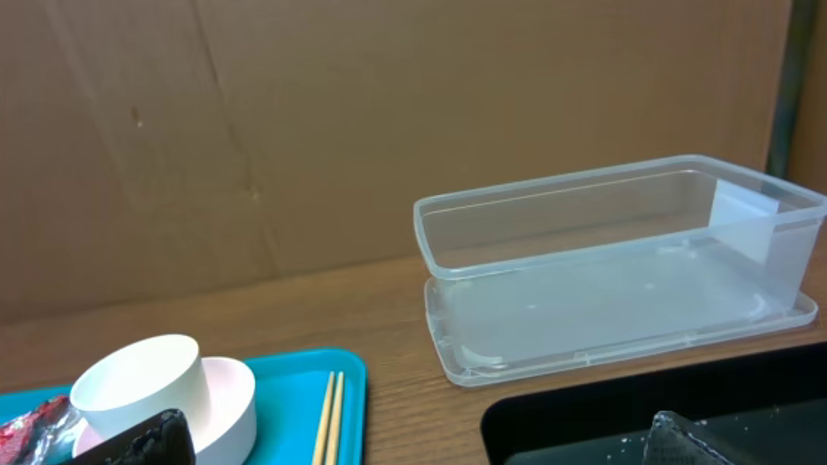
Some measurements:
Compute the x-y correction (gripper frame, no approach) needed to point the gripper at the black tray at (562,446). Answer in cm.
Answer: To center the black tray at (562,446) on the tool axis, the gripper moves 9.7 cm to the right and 17.4 cm down.
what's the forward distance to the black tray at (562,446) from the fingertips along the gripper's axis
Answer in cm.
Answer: Along the tool axis, the black tray at (562,446) sits beyond the tool tip by 16.8 cm.
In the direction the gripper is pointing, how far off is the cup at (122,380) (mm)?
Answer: Only counting the approach direction, the cup at (122,380) is forward of the fingertip plane by 185 mm.
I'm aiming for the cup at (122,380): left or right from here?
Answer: Horizontally, the cup at (122,380) is offset from the gripper to the left.
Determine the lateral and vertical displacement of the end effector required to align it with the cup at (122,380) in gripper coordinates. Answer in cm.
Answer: The alignment correction needed for the cup at (122,380) in the tool frame is 20.1 cm to the left and 13.5 cm down.
